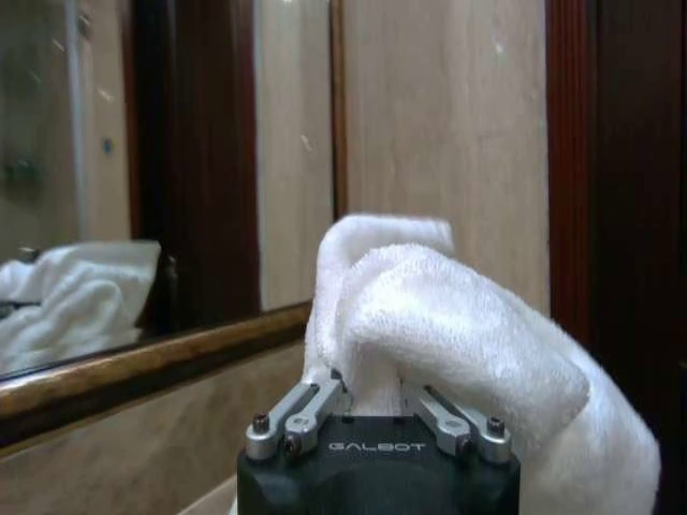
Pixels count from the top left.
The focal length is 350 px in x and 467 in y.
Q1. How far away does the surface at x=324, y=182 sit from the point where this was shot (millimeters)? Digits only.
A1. 889

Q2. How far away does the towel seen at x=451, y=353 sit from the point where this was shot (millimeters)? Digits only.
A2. 159

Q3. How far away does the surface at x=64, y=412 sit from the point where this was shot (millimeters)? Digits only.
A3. 346

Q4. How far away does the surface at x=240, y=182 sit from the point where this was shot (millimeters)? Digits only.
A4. 1115

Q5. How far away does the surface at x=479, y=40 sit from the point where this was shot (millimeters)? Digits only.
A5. 681

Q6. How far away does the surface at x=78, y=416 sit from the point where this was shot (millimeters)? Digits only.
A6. 357

